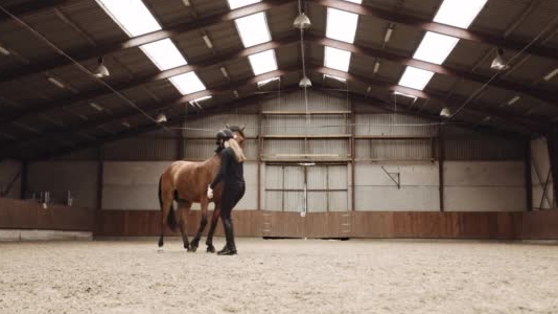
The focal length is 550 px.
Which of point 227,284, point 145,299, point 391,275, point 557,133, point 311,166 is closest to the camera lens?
point 145,299

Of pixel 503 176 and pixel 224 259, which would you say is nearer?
pixel 224 259

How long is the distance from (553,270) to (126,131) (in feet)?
86.8

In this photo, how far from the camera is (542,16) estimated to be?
51.0ft

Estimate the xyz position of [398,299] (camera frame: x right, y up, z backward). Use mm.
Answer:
(704, -839, -3230)

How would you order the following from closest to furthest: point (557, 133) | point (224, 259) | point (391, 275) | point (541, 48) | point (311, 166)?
point (391, 275) → point (224, 259) → point (541, 48) → point (557, 133) → point (311, 166)

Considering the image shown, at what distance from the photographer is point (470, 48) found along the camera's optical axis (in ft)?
63.2

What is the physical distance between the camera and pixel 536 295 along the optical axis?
346 cm

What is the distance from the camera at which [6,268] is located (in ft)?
18.9

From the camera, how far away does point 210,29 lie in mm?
19683

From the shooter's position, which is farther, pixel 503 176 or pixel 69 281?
pixel 503 176

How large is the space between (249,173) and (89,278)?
2477cm

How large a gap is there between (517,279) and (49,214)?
22.6 metres

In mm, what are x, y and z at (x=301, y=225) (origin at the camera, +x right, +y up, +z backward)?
(1162, -3548, -28405)

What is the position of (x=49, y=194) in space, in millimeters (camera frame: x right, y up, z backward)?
(-12147, -1964, -28844)

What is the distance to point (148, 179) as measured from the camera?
29.4 meters

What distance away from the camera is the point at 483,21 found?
1678 cm

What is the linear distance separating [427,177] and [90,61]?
700 inches

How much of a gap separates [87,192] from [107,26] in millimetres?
14896

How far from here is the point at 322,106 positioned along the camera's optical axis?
1176 inches

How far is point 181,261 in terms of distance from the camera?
6891 millimetres

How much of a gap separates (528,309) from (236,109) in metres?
27.6

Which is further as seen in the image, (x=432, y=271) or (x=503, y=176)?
(x=503, y=176)
